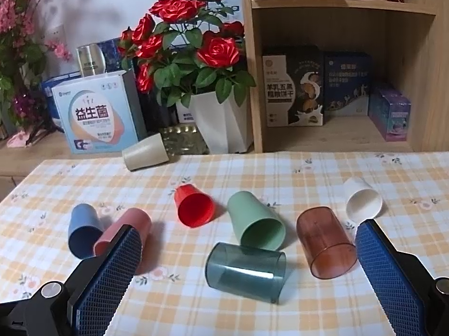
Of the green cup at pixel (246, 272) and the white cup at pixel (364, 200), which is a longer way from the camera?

The white cup.

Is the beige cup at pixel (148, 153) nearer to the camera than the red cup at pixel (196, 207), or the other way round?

The red cup.

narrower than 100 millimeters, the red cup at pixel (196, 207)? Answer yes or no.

Yes.

